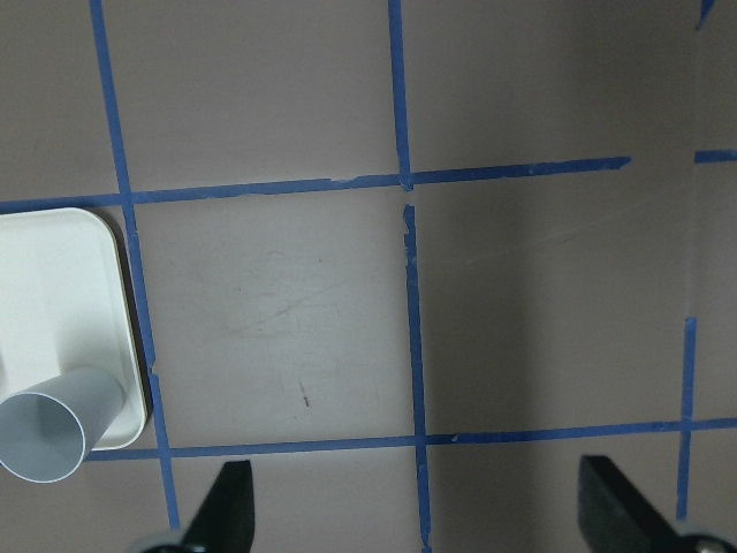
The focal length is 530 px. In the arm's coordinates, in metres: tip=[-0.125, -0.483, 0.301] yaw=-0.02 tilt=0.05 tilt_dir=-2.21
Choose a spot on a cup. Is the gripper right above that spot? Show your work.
Cup: at (54, 421)
Where the gripper would land: (398, 290)
Gap right in the picture ≈ -0.302 m
Gap up in the picture ≈ -0.105 m
Picture right, in the arm's axes = (cos(yaw), sin(yaw)) = (cos(-0.02), sin(-0.02)) = (1.000, -0.020)
Picture up, in the arm's axes = (-sin(yaw), cos(yaw)) = (0.020, 1.000)
Move = gap right × picture right + gap up × picture up = -0.302 × (1.000, -0.020) + (-0.105) × (0.020, 1.000) = (-0.304, -0.099) m
New position = tip + move = (-0.125, -0.483) + (-0.304, -0.099) = (-0.429, -0.582) m
Distance to move = √((-0.304)² + (-0.099)²) = 0.320 m
Lined up (within 0.02 m)? 0.320 ≥ 0.02, so no
